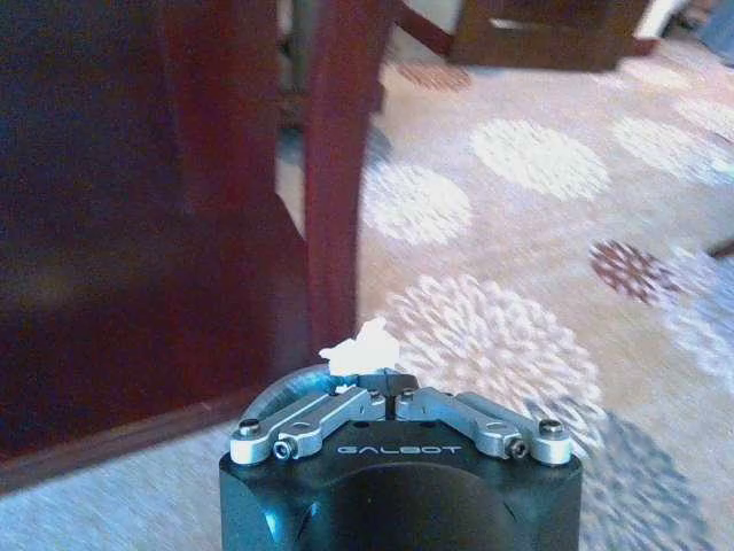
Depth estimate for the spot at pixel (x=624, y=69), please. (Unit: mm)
2157 millimeters

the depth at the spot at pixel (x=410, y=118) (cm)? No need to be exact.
147 centimeters

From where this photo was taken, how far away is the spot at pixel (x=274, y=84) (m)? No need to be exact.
0.77 meters

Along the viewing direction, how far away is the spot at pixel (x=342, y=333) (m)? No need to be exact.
0.66 meters

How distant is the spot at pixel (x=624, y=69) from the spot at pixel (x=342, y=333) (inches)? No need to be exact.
89 inches

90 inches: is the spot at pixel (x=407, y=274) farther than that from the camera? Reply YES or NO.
NO

